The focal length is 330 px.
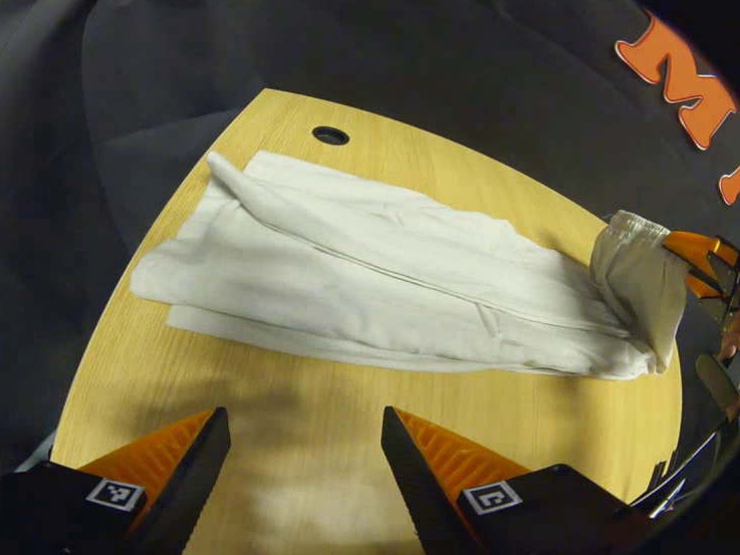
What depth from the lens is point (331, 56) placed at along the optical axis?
1.338ft

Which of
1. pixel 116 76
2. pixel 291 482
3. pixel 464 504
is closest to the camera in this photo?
pixel 464 504

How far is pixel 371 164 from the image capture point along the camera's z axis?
0.42 meters

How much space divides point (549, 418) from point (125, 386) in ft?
1.34

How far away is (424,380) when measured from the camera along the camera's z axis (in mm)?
263

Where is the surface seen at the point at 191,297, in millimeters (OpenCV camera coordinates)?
(-136, 18, 218)

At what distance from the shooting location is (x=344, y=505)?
0.18 metres

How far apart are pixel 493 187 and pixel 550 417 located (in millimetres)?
411

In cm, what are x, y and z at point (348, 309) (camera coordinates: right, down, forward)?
(-1.7, 3.1, 26.8)

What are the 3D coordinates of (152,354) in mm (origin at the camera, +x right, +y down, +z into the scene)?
(-154, 65, 187)

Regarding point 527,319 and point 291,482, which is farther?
point 527,319

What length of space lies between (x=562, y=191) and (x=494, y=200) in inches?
11.90

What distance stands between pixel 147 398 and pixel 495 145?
681 millimetres

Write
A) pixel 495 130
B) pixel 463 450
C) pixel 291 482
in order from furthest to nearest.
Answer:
pixel 495 130
pixel 291 482
pixel 463 450

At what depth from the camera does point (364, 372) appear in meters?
0.25

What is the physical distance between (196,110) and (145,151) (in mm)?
117

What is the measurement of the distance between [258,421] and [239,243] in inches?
6.66

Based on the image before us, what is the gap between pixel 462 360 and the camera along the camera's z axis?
0.941ft

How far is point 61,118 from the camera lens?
0.23m

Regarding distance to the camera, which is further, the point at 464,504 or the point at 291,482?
the point at 291,482

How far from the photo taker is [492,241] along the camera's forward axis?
40.4 cm

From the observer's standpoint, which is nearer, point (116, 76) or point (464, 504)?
point (464, 504)

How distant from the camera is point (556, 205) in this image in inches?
23.44
